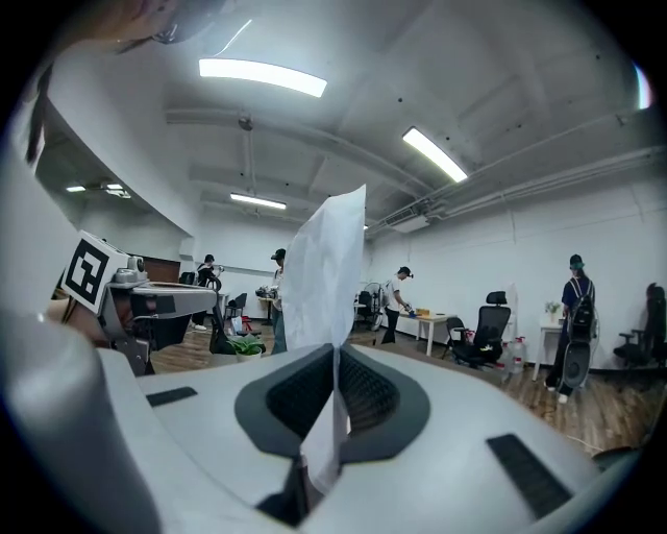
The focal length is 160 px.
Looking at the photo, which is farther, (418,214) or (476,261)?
(418,214)

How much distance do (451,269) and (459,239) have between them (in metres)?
0.659

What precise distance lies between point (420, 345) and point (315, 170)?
428.0cm

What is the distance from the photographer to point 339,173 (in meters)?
2.956

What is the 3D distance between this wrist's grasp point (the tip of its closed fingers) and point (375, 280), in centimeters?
517.7

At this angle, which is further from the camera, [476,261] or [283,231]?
[283,231]

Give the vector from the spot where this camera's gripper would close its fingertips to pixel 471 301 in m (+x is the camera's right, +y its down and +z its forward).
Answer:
(2.544, 0.572, 2.328)

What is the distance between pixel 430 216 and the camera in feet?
9.754

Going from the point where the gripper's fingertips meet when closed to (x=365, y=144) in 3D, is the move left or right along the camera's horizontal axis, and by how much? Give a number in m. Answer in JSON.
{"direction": "right", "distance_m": 0.475}

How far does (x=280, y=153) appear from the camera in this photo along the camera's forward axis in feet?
8.052

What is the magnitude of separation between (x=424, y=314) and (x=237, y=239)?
500.6cm

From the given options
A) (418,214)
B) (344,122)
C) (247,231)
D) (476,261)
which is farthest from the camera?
(247,231)

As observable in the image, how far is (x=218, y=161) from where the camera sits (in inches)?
95.35

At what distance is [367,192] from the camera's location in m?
3.463

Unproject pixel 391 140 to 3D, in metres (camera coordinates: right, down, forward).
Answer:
(0.886, -2.146, 2.117)

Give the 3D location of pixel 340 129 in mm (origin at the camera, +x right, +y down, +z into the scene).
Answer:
(33, -2152, 1965)

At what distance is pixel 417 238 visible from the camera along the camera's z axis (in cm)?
382.0

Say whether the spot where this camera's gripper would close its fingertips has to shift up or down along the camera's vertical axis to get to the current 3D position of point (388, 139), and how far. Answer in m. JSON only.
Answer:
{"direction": "up", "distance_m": 2.212}

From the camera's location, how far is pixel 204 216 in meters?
3.598

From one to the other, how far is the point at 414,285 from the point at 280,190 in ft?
13.013

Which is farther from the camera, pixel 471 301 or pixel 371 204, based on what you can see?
pixel 371 204

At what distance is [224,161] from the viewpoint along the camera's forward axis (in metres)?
2.459

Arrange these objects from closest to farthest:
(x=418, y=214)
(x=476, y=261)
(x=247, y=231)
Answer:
(x=476, y=261) < (x=418, y=214) < (x=247, y=231)

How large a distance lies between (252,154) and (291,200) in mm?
1831

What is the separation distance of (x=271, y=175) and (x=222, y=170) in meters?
1.159

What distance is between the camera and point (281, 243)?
4.447 meters

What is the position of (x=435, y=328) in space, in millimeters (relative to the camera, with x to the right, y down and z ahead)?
(2129, 1295, 3023)
